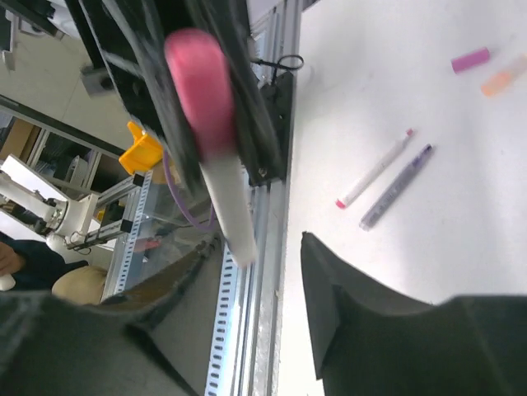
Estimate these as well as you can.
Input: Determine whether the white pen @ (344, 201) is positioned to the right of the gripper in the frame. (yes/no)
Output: yes
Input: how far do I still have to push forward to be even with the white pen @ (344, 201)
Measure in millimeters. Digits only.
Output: 145
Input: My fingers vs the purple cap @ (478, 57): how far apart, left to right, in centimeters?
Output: right: 21.0
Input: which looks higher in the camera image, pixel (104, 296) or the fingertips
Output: the fingertips
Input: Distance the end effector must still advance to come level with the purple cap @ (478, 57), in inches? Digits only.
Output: 8.8
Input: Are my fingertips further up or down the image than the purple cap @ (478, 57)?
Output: down
